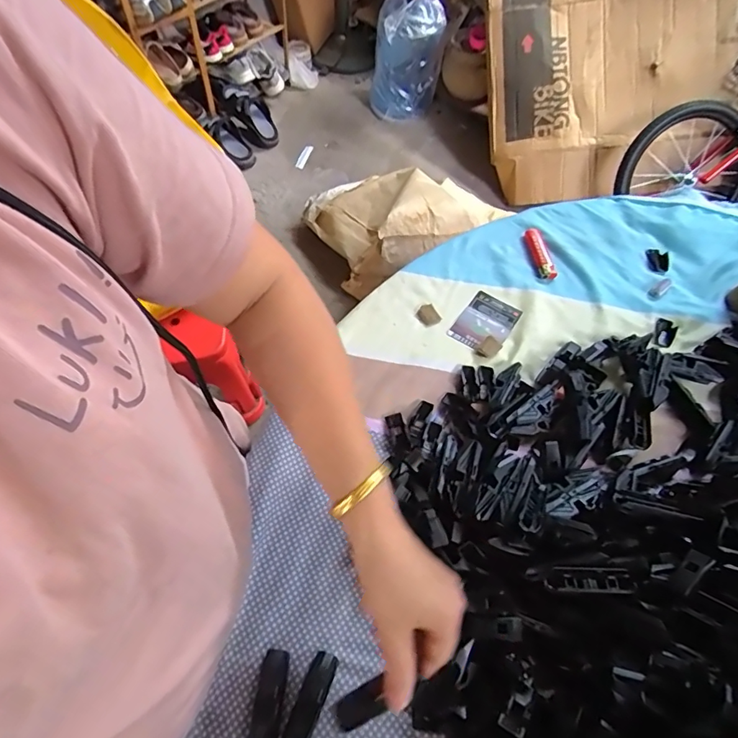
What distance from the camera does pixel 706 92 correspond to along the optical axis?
195.5 centimetres

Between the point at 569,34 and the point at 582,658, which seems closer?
the point at 582,658

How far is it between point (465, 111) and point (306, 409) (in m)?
2.255

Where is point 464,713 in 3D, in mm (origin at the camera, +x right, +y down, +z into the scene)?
(75, 269, 367)

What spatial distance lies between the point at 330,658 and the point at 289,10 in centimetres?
269.0

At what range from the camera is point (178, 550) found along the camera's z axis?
0.829 ft

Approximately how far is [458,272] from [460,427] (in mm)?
222

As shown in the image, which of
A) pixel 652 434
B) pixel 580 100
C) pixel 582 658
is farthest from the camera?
pixel 580 100

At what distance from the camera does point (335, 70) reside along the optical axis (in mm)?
2504

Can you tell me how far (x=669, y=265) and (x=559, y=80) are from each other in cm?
161.3

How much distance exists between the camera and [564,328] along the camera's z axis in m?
0.576

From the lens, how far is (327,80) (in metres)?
2.456

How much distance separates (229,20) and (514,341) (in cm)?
219.5

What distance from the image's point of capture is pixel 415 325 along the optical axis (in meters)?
0.570

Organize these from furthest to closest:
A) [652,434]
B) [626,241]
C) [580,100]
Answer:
[580,100]
[626,241]
[652,434]

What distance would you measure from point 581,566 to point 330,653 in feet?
0.742

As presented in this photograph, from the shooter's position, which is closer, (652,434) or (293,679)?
(293,679)

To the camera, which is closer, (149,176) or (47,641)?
(47,641)

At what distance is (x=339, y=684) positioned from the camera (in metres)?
0.391

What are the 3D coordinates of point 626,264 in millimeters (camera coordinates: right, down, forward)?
(352, -142, 643)

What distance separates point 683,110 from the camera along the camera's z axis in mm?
1664

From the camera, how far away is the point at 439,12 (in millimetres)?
1964

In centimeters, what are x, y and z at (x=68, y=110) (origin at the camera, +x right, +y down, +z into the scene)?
(-11.5, -9.8, 17.9)
